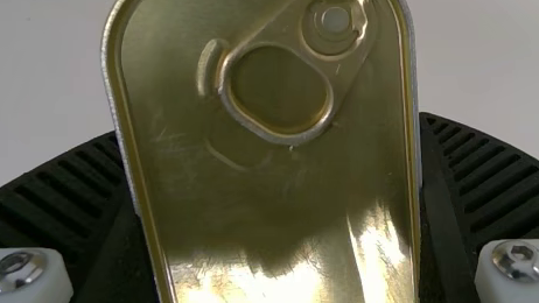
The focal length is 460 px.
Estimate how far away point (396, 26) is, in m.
0.086
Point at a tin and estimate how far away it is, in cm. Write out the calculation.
Location: (271, 166)
Opposite edges: (127, 173), (418, 157)
Apparent size = √((418 - 127)² + (173 - 157)²) = 291 px
Real size ≈ 5.5 cm
Distance = focal length × real size / apparent size = 460 × 5.5 / 291 = 8.7 cm
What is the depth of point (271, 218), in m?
0.088
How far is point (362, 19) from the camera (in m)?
0.085
